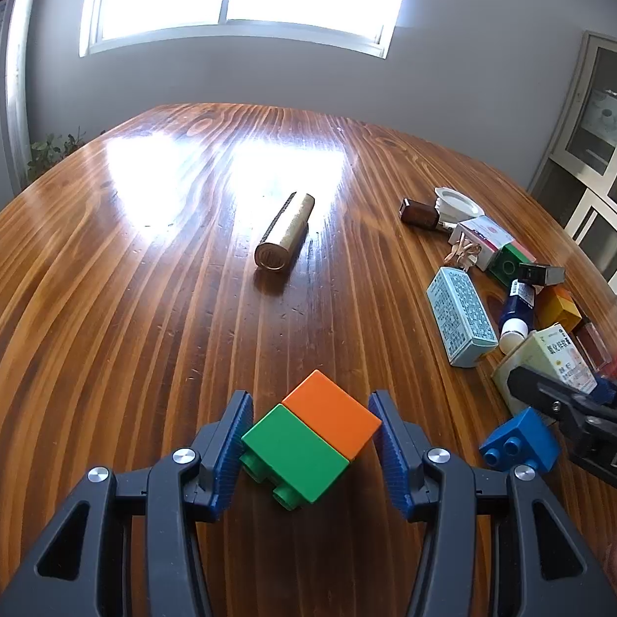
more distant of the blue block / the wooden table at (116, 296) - The wooden table
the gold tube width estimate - 2 cm
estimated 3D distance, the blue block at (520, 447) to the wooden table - 23 cm
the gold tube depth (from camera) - 19 cm
